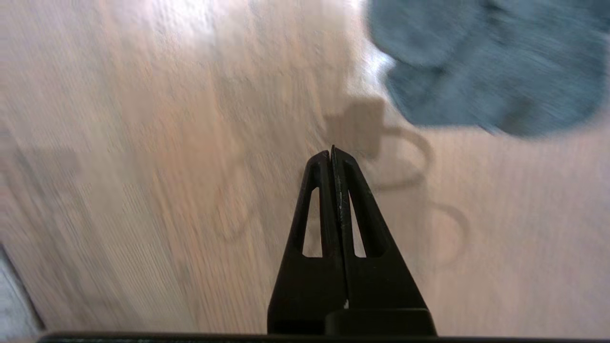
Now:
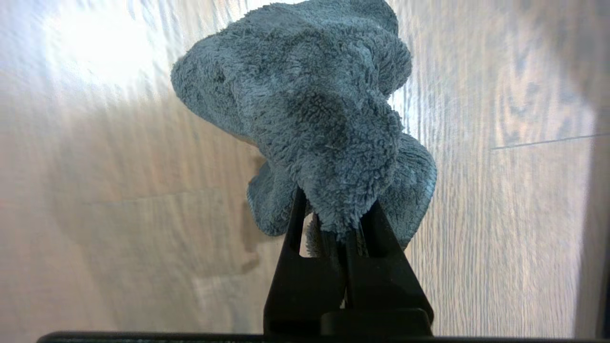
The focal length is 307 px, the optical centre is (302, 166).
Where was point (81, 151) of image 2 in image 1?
[224, 21]
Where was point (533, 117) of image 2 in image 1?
out of view
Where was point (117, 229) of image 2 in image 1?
[255, 107]
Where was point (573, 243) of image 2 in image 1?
out of view
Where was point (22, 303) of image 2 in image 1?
[172, 177]
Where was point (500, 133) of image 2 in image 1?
out of view
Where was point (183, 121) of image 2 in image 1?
out of view
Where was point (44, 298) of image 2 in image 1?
[188, 175]
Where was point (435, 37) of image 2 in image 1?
out of view
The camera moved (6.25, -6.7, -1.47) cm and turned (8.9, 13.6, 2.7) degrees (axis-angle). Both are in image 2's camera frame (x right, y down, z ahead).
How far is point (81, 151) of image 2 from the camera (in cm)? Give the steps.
In image 1: (224, 21)
Lens distortion: small
With the camera's turn undone = (224, 21) rotated by (-8.9, -13.6, -2.7) degrees = (141, 71)
Shift in y = 71 − 151 = -80 px
Pixels from centre = 71 − 166 = -95 px
Depth = (focal length × move down − pixels from centre × move ahead) ÷ shift = (307 × (-6.7) − (-95) × (-1.47)) ÷ (-80) = (-2056.9 − 139.65) ÷ (-80) = -2196.55 ÷ (-80) = 27.5 cm
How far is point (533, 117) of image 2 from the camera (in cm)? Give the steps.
In image 1: out of view, so can't triangulate
Depth ≈ 29.1 cm
